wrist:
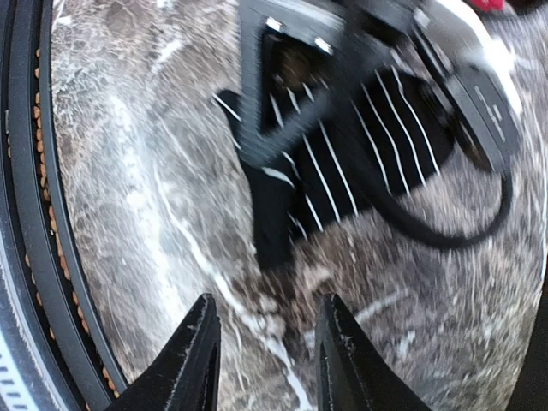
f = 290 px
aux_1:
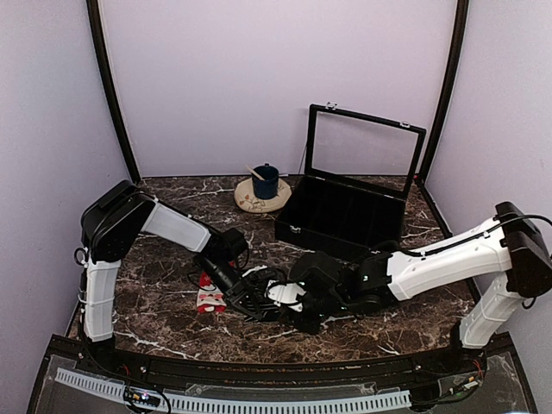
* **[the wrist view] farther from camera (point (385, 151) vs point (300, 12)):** point (385, 151)
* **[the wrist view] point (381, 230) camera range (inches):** 6.2
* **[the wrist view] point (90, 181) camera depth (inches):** 5.7
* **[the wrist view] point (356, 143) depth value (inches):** 6.1
